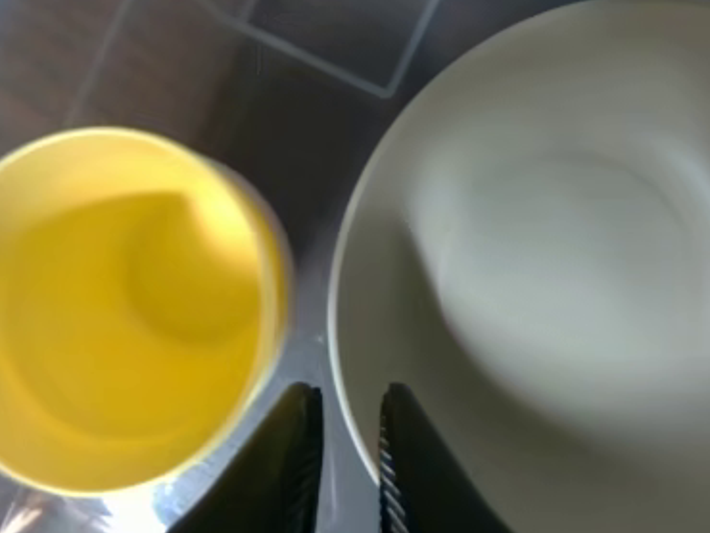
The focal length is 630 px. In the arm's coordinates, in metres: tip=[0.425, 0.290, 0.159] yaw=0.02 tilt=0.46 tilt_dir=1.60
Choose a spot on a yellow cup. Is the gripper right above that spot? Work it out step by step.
Yellow cup: pixel (62, 307)
Where the gripper would land: (346, 342)
Offset right in the image ≈ -0.081 m
Offset up in the image ≈ 0.009 m
Image right, in the arm's axes = (cos(yaw), sin(yaw)) = (cos(0.02), sin(0.02)) = (1.000, 0.020)
Image up, in the arm's axes = (-sin(yaw), cos(yaw)) = (-0.020, 1.000)
Move = offset right · image right + offset up · image up = -0.081 · (1.000, 0.020) + 0.009 · (-0.020, 1.000) = (-0.081, 0.007) m
Goal = tip + move = (0.425, 0.290) + (-0.081, 0.007) = (0.344, 0.297) m
Length of the move = √((-0.081)² + 0.007²) = 0.081 m
Lined up (within 0.02 m)? 0.081 ≥ 0.02, so no
